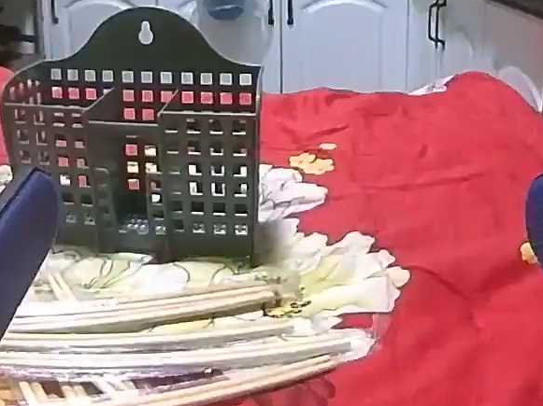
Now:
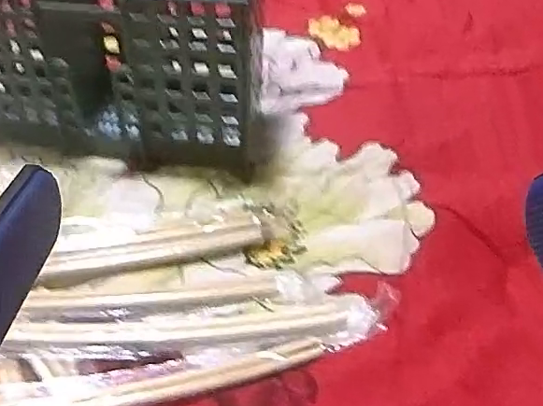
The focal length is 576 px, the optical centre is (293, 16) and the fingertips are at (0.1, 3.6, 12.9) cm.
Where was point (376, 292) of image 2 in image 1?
[371, 324]
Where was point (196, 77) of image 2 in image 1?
[215, 179]
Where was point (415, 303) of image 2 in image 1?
[402, 331]
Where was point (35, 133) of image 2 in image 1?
[74, 233]
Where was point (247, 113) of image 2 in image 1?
[254, 211]
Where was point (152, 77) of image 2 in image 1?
[179, 181]
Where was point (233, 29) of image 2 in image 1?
[246, 139]
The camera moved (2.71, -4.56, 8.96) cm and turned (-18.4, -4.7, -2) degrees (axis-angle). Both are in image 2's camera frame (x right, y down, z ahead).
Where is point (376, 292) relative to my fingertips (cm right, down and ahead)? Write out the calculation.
Match in image 1: (371, 324)
Lens distortion: too large to triangulate
Estimated depth: about 23.0 cm
Right of the camera: about 3.7 cm
Down from the camera: about 12.1 cm
From the fingertips = (right, down, depth) - fingertips = (3.7, 12.1, 23.0) - (0.1, 3.6, 12.9) = (3.6, 8.5, 10.1) cm
Between the fingers? no
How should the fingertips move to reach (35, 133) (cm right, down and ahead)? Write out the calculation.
Match in image 1: (74, 233)
Lens distortion: too large to triangulate
Estimated depth: about 31.3 cm
Right of the camera: about -15.3 cm
Down from the camera: about 7.0 cm
From the fingertips = (right, down, depth) - fingertips = (-15.3, 7.0, 31.3) - (0.1, 3.6, 12.9) = (-15.4, 3.4, 18.4) cm
Between the fingers? no
